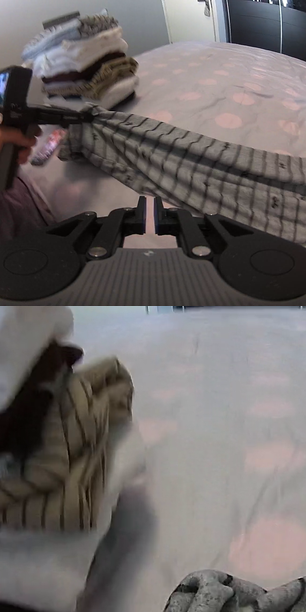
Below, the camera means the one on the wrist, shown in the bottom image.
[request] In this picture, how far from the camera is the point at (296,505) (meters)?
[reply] 0.367 m
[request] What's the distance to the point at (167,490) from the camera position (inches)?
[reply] 16.5 in
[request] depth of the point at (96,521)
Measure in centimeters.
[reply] 24.5 cm
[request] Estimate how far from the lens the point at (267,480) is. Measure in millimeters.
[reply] 408 mm
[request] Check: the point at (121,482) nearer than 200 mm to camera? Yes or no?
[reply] No
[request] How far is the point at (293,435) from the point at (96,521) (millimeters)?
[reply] 335 mm
